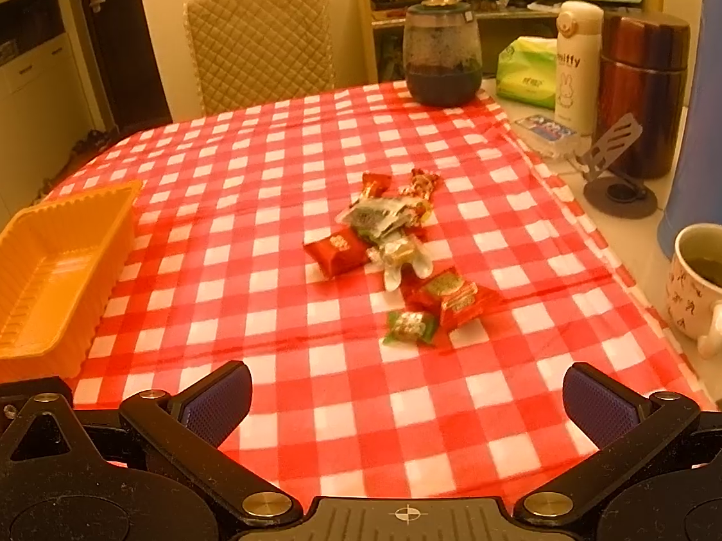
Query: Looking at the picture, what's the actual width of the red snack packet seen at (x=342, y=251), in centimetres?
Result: 5.0 cm
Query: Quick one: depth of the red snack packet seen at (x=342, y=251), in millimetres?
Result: 433 mm
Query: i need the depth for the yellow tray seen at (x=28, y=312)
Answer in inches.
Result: 16.8 in
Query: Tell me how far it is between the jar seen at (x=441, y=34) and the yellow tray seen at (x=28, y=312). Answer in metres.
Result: 0.683 m
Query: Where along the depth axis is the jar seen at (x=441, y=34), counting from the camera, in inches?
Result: 26.7 in
